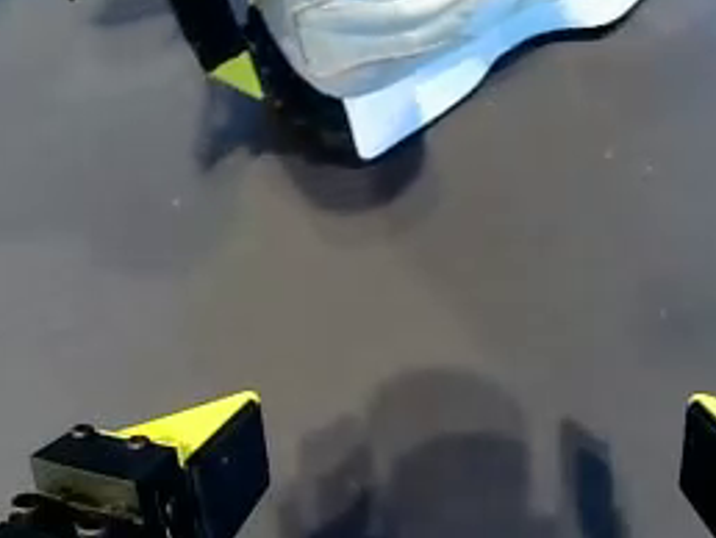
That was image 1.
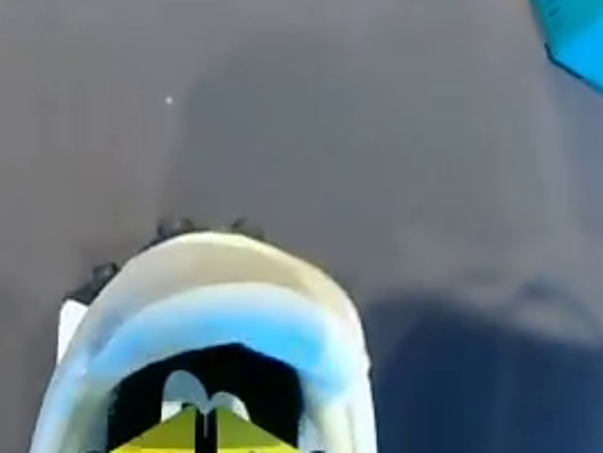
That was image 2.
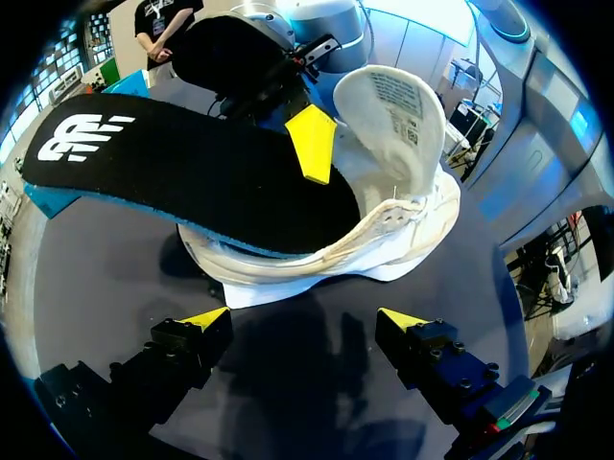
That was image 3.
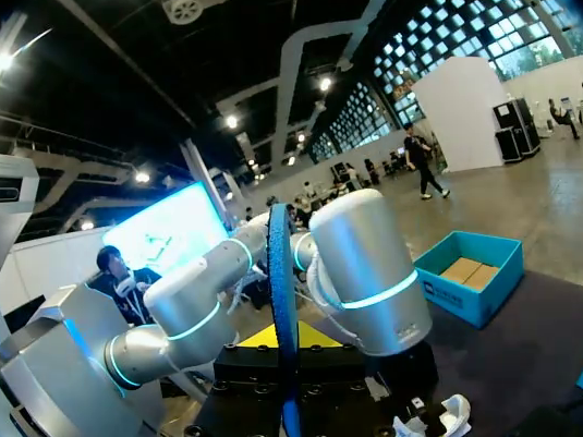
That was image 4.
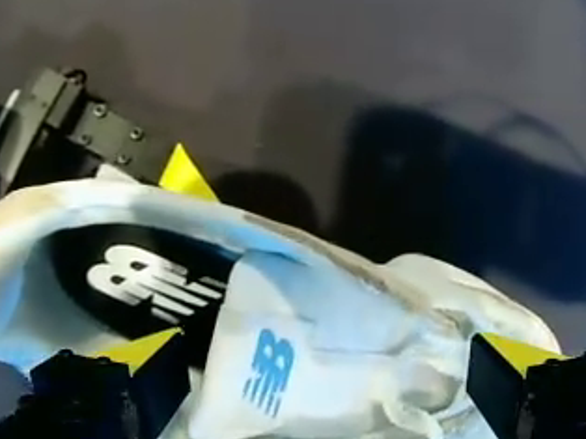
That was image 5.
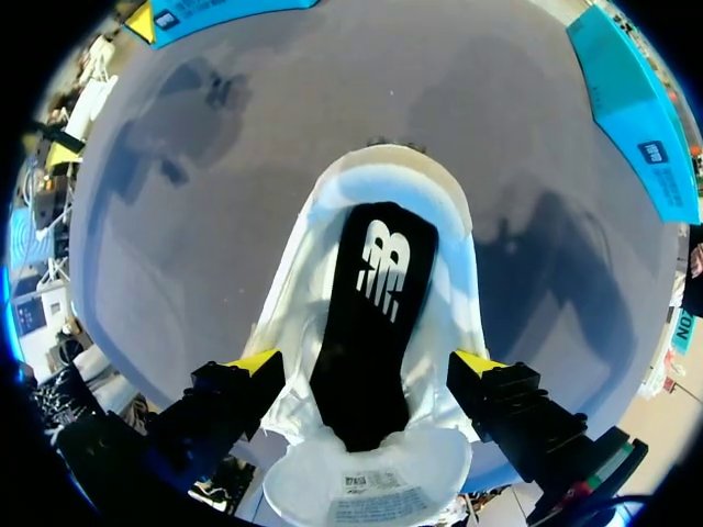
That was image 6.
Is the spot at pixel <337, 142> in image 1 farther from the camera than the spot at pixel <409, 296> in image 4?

yes

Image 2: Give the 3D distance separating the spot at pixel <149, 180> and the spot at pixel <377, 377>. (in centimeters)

13.3

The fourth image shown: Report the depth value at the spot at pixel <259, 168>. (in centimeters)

708.9

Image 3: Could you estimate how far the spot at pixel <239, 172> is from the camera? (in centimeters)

8.0

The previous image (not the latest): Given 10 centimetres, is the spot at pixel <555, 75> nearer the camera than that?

no

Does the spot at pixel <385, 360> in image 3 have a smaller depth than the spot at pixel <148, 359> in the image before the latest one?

no

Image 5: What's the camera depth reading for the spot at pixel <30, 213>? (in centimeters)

9.1

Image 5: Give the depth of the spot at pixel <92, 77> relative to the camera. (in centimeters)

18.8

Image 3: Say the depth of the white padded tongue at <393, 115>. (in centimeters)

9.8

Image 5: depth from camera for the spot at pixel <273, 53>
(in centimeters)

20.6

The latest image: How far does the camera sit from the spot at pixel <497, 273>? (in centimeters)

18.2

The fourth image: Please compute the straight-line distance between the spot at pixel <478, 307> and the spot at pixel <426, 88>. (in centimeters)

630.4

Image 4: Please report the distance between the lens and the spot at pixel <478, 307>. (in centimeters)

44.6

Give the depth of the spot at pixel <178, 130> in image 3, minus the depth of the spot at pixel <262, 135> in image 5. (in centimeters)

-14.6

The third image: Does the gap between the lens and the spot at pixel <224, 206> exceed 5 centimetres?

yes

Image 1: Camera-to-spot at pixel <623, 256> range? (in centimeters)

24.6

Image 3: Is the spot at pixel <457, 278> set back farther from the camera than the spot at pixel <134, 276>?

yes

